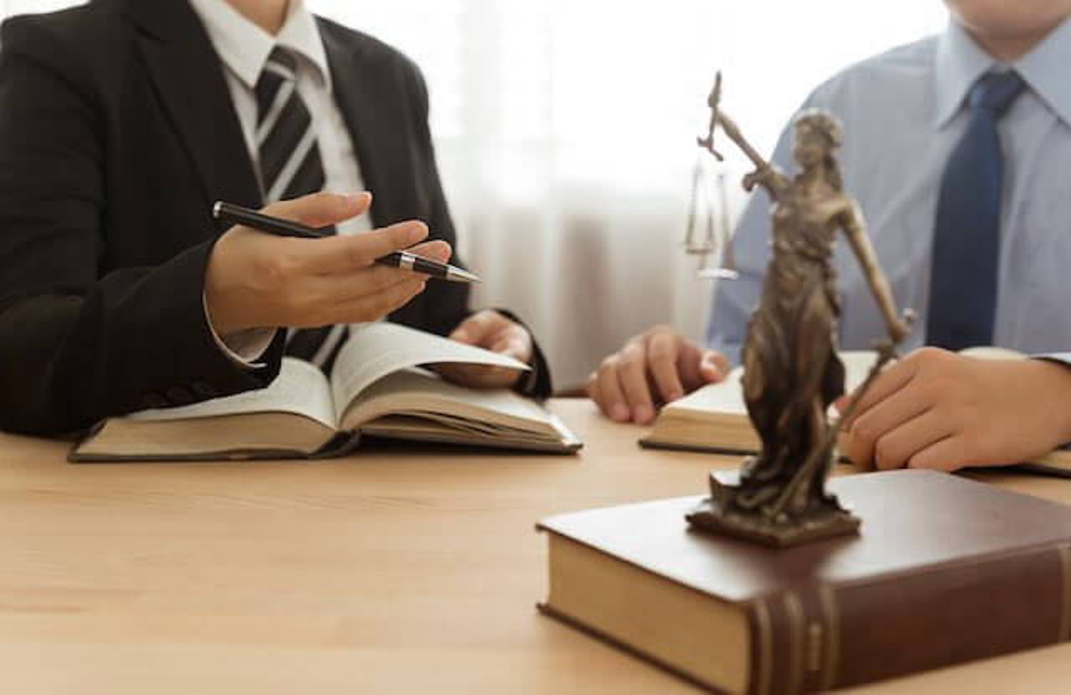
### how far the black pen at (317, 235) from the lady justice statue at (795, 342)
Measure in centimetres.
35.0

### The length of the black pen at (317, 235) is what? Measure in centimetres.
14.5

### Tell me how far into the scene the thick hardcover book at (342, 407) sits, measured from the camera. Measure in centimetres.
118.5

